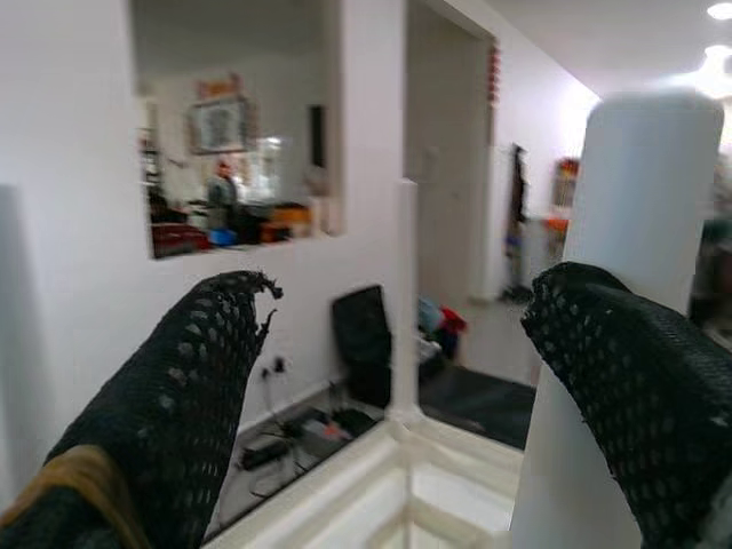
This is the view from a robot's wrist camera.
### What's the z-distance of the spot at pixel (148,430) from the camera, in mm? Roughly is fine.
71 mm.

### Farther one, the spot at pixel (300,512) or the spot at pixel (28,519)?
The spot at pixel (300,512).

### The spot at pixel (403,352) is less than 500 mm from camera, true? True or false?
False.

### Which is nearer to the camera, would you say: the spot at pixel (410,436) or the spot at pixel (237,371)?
The spot at pixel (237,371).

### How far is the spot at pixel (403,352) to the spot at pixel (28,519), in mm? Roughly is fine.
663 mm.

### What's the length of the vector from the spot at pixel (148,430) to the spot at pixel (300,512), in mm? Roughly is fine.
596 mm.

